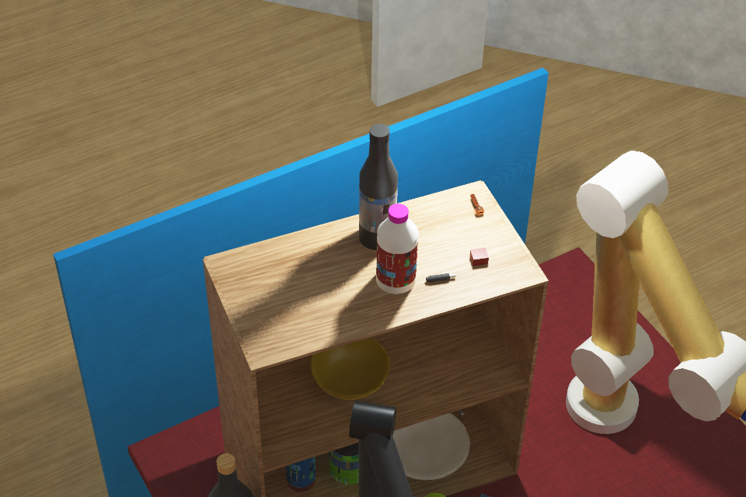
How far off is the bowl at (351, 369) from whoever took this picture in metres?
2.37

how far away is the point at (275, 231) from the plug at (440, 277)
Report lengths in metres.
0.63

Between the plug at (440, 277) and the point at (483, 470), which is at greater depth?
point at (483, 470)

How far back from the lens is the bottle at (376, 186) in metres?
2.10

